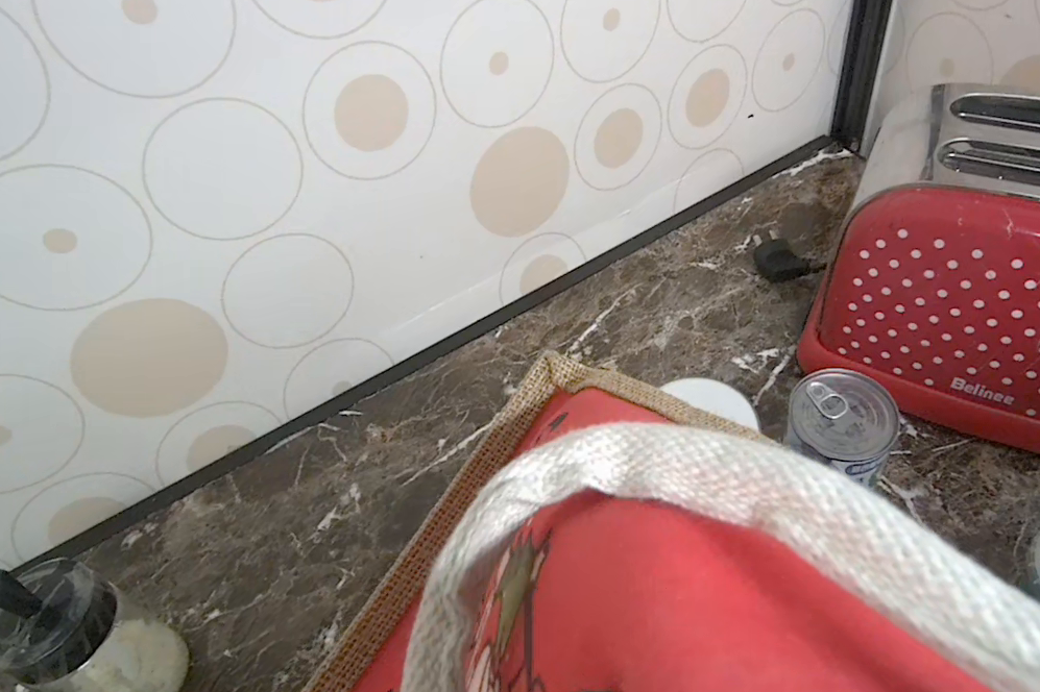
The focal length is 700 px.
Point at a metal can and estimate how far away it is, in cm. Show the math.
Location: (843, 426)
Endpoints: (791, 393), (895, 445)
Size in the image = √((895 − 791)² + (445 − 393)²) = 116 px
Physical size ≈ 7.6 cm
Distance = focal length × physical size / size in the image = 700 × 7.6 / 116 = 45.9 cm
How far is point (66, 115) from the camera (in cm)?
43.4
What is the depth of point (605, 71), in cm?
64.7
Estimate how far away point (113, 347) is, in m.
0.530
